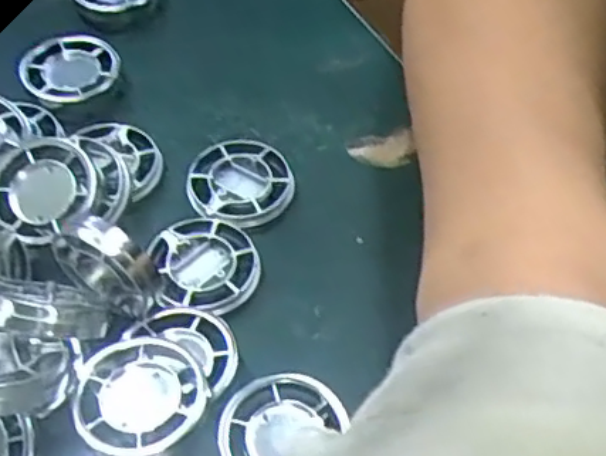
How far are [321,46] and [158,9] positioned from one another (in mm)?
81

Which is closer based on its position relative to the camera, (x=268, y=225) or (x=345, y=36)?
(x=268, y=225)

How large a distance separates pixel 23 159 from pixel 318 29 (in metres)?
0.150

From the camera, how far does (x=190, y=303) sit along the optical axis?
11.03 inches

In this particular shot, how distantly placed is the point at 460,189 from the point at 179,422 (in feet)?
0.496

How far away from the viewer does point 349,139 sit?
0.335 meters

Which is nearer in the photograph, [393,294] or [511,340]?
[511,340]

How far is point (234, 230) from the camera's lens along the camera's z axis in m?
0.300

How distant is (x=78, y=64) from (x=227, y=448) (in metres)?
0.183

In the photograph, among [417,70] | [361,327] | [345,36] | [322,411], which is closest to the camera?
[322,411]

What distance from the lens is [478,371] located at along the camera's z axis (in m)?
0.158

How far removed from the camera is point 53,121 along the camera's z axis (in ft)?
1.097

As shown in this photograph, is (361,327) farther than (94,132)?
No

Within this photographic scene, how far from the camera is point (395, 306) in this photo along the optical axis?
11.42 inches

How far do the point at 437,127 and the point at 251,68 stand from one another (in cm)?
8.9

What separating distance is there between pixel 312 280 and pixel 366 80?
0.351ft

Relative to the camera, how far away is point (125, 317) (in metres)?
0.279

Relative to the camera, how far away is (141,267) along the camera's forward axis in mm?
259

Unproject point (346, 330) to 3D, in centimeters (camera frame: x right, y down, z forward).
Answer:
(1.5, 3.5, 28.3)

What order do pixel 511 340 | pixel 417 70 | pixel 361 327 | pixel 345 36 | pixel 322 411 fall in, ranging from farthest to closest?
pixel 345 36 → pixel 417 70 → pixel 361 327 → pixel 322 411 → pixel 511 340

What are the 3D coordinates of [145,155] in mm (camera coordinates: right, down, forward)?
(-60, -28, 320)

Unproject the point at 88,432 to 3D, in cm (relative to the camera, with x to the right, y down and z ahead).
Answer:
(-6.1, 5.8, 23.9)

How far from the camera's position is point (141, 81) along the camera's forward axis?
35.5 cm
